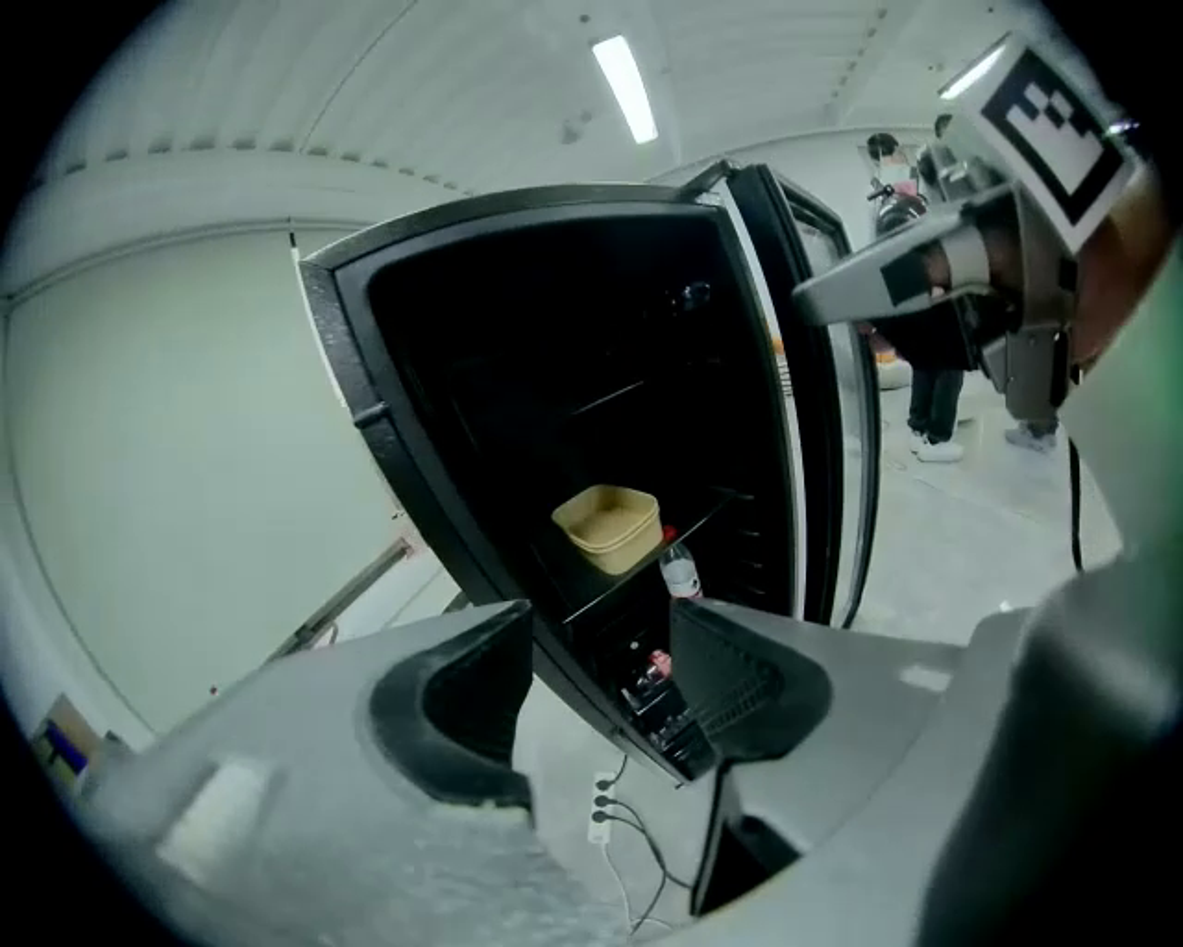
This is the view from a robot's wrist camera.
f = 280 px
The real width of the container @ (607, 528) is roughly 5.1 inches.
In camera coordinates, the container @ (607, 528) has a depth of 16.9 inches.
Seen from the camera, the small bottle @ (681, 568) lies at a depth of 19.1 inches.
